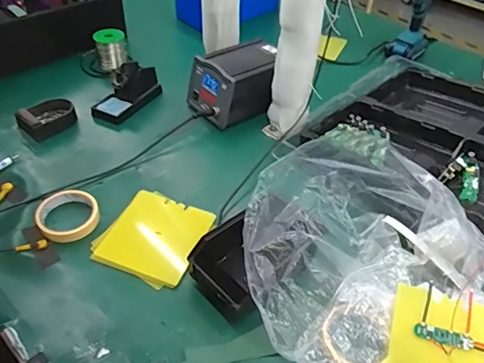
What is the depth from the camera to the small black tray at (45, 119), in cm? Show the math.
Edges: (18, 126), (74, 107)
Physical size parallel to the image plane: about 11.4 cm
Size in the image = sqrt((74 - 18)^2 + (126 - 107)^2) = 59 px
Focal length: about 450 px
Distance from the camera = focal length * physical size / size in the image = 450 * 11.4 / 59 = 86.9 cm
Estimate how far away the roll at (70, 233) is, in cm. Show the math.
Edges: (34, 216), (99, 216)
Physical size parallel to the image plane: about 10.1 cm
Size in the image = 99 - 34 = 65 px
Distance from the camera = focal length * physical size / size in the image = 450 * 10.1 / 65 = 69.9 cm
